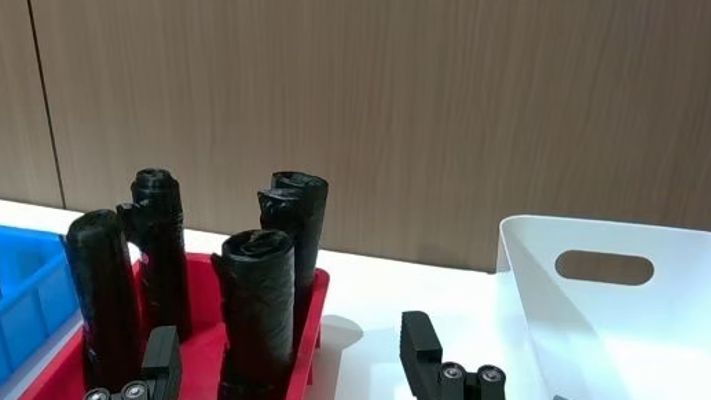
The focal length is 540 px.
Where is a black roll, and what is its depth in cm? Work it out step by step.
Position in the image: (98, 257)
Edges: (80, 304), (135, 296)
Size in the image = √((135 − 80)² + (304 − 296)²) = 56 px
True size ≈ 3.7 cm
Distance = focal length × true size ÷ size in the image = 540 × 3.7 ÷ 56 = 35.7 cm
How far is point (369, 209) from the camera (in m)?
0.628
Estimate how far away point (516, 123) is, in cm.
54.4
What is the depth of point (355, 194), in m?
0.627
